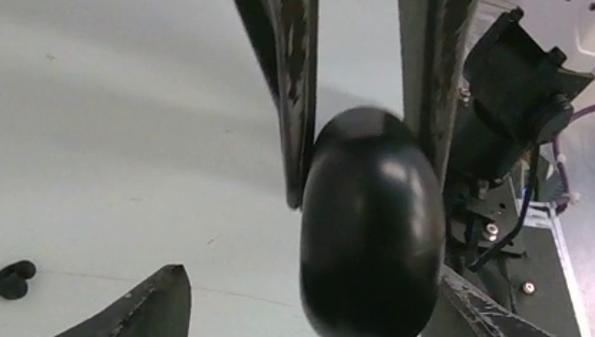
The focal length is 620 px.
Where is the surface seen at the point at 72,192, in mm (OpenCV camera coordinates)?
(-161, 18, 443)

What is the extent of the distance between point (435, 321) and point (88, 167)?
0.385 metres

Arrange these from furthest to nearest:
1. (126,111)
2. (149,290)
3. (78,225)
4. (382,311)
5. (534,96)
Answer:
(126,111), (534,96), (78,225), (149,290), (382,311)

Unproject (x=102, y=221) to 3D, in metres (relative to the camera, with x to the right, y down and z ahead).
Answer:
(-0.137, 0.038, 0.435)

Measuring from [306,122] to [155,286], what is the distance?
0.155ft

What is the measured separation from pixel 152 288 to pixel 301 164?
0.042 metres

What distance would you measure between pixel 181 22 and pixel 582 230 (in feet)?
1.389

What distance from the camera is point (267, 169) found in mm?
507

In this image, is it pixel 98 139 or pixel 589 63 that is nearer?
pixel 589 63

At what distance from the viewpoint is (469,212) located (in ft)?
1.693

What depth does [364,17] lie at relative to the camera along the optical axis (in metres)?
0.691

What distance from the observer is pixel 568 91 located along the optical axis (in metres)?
0.458

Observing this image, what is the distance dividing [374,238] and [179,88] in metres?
0.468

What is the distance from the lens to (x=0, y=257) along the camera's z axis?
15.61 inches

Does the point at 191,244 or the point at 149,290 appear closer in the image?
the point at 149,290

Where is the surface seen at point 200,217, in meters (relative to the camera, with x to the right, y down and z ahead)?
(-0.072, 0.037, 0.459)

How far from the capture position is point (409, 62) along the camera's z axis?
149 millimetres

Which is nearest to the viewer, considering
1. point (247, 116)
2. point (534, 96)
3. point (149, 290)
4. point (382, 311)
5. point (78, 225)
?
point (382, 311)

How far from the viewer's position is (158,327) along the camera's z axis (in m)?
0.116

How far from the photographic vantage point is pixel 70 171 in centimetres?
45.5

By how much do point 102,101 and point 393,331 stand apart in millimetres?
451

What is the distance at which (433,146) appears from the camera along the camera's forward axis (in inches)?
5.38
